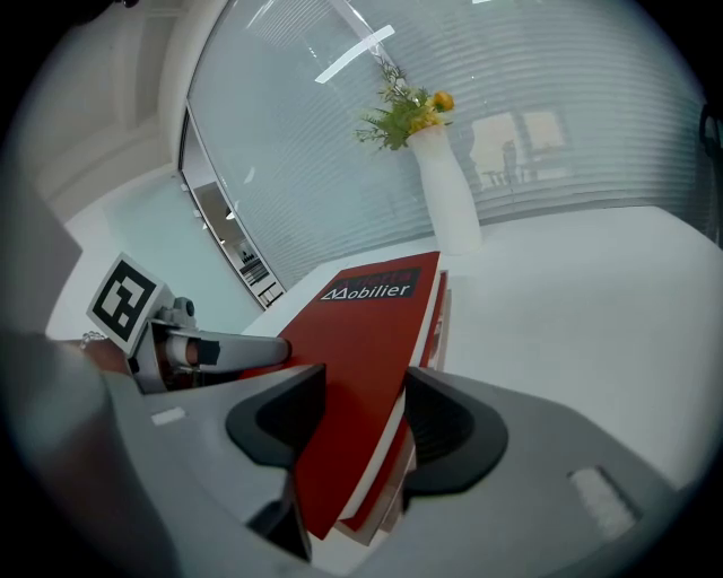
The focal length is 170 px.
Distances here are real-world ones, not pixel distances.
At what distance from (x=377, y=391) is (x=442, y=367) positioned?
0.09 meters

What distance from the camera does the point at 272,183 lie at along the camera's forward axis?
0.63 m

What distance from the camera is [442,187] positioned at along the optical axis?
0.853 feet

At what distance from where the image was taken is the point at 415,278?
6.55 inches

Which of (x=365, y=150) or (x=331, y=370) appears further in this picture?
(x=365, y=150)

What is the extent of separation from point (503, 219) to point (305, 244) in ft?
2.46

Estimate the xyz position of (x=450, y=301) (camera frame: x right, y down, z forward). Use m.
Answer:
(0.122, 0.027, 0.225)

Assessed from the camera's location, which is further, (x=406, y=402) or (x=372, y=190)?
(x=372, y=190)

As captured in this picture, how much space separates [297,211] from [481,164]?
2.176 feet

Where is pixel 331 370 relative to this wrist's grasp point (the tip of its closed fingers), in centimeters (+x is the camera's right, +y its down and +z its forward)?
(-1.8, 1.5, 1.5)

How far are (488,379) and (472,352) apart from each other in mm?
34

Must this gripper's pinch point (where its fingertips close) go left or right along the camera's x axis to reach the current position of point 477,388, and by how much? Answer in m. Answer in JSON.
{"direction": "right", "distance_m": 0.059}

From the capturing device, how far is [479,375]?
130mm

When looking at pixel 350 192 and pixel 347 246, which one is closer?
pixel 350 192

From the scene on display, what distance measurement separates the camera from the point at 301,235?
2.409 feet

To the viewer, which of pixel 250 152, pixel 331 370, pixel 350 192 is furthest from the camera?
pixel 250 152

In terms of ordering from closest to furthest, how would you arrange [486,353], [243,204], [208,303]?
[486,353], [243,204], [208,303]

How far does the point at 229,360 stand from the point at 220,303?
2.01 metres

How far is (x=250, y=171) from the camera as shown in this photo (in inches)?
25.17

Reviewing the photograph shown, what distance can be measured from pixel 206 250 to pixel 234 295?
58.0cm

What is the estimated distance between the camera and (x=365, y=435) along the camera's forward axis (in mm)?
82

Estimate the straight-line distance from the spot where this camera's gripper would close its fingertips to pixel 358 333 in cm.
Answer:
3.4

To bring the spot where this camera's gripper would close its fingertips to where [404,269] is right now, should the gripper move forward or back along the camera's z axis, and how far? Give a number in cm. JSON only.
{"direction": "forward", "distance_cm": 8.5}

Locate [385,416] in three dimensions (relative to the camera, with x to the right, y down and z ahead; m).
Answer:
(0.013, 0.081, 0.088)

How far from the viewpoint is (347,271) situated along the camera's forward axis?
0.26 metres

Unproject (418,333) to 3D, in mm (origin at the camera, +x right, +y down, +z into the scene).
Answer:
(41, 38, 121)

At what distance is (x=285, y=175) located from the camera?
0.58m
